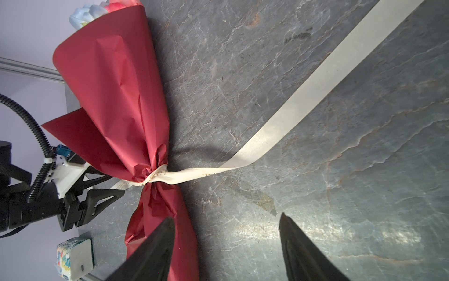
how should u move the fingers to reach the cream ribbon @ (x=390, y=12) (side, height, depth)
Options: 14 cm to the right, then 11 cm up, then 10 cm forward | 14 cm to the left, then 11 cm up, then 10 cm forward | 14 cm to the right, then 11 cm down, then 10 cm forward | 14 cm to the left, then 11 cm down, then 10 cm forward

14 cm to the right, then 11 cm up, then 10 cm forward

